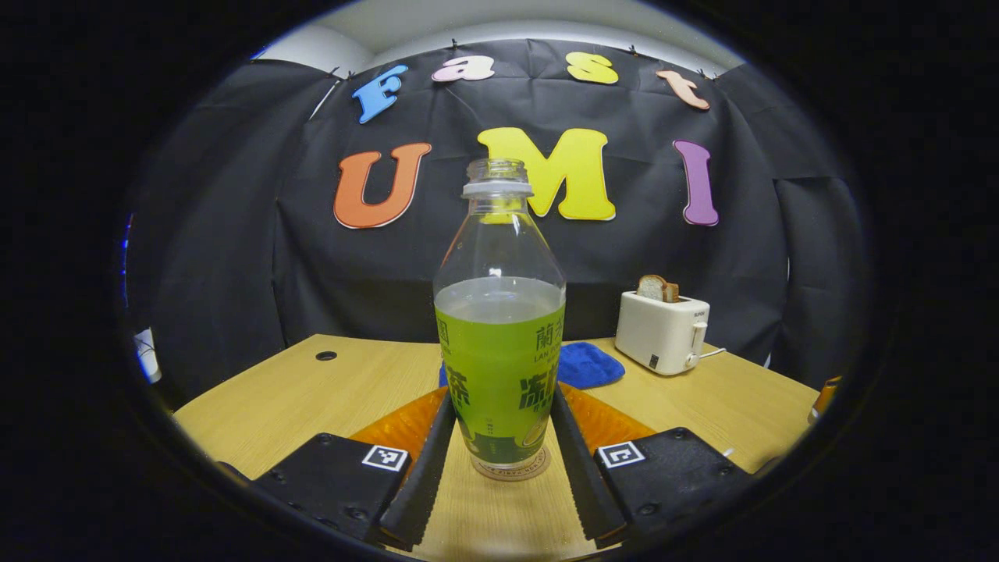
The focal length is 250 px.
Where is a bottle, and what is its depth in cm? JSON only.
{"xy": [497, 279], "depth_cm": 9.0}
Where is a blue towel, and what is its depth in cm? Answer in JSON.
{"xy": [591, 369], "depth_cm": 40.3}
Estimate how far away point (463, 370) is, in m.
0.10
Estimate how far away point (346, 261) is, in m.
0.56
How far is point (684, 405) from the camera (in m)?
0.26
